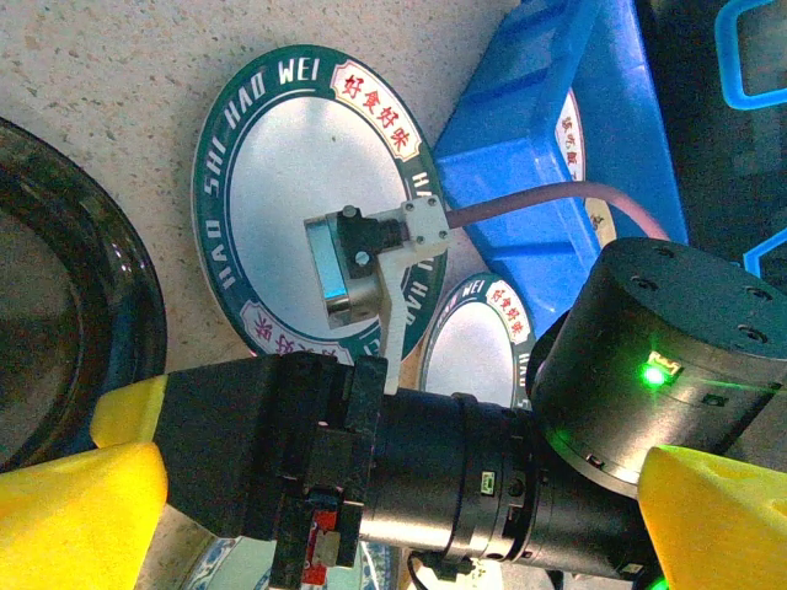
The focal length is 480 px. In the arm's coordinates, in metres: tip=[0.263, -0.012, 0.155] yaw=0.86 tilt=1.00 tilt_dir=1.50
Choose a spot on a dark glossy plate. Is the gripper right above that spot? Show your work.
Dark glossy plate: at (83, 326)
Spot straight below the gripper: (173, 409)
Offset right in the image ≈ -0.012 m
Offset up in the image ≈ 0.026 m
Image right, in the arm's axes = (cos(yaw), sin(yaw)) = (cos(0.86), sin(0.86)) = (0.652, 0.758)
Image up, in the arm's axes = (-sin(yaw), cos(yaw)) = (-0.758, 0.652)
Move = offset right · image right + offset up · image up = -0.012 · (0.652, 0.758) + 0.026 · (-0.758, 0.652) = (-0.028, 0.008) m
Goal = tip + move = (0.263, -0.012) + (-0.028, 0.008) = (0.235, -0.004) m
Length of the move = √((-0.028)² + 0.008²) = 0.029 m
Lined up (within 0.02 m)? 0.029 ≥ 0.02, so no
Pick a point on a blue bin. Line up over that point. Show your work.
Blue bin: at (550, 48)
Spot straight below the gripper: (173, 409)
Offset right in the image ≈ 0.227 m
Offset up in the image ≈ 0.209 m
Image right, in the arm's axes = (cos(yaw), sin(yaw)) = (cos(0.86), sin(0.86)) = (0.652, 0.758)
Image up, in the arm's axes = (-sin(yaw), cos(yaw)) = (-0.758, 0.652)
Move = offset right · image right + offset up · image up = 0.227 · (0.652, 0.758) + 0.209 · (-0.758, 0.652) = (-0.010, 0.308) m
Goal = tip + move = (0.263, -0.012) + (-0.010, 0.308) = (0.253, 0.296) m
Length of the move = √((-0.010)² + 0.308²) = 0.308 m
Lined up to begin with (within 0.02 m)? 0.308 ≥ 0.02, so no
